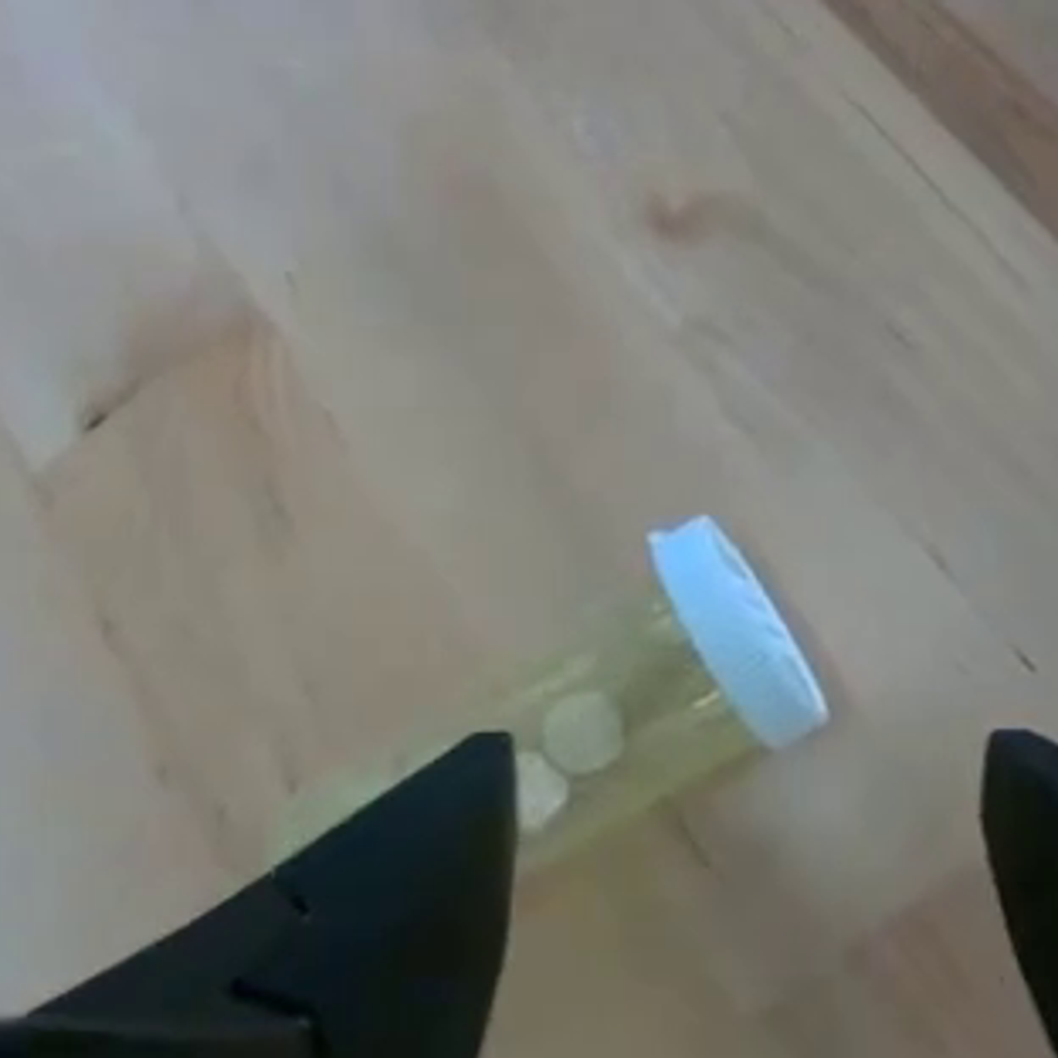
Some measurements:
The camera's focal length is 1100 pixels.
how long is the thing, the white cap at (713,588)
Measure in cm.
2.8 cm
Estimate the distance from the camera to the pale yellow-green bottle at (683,693). Measure in cm.
13.6 cm
